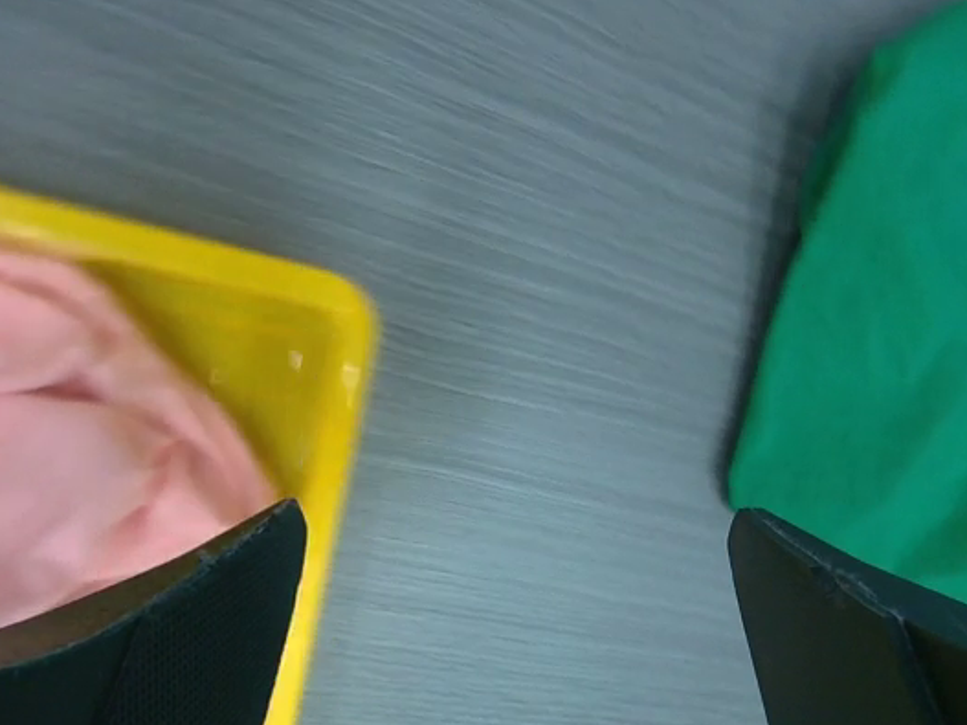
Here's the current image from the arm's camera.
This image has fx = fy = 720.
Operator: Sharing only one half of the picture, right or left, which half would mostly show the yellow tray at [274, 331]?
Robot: Left.
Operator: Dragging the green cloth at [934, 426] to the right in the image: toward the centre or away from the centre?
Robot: Away from the centre.
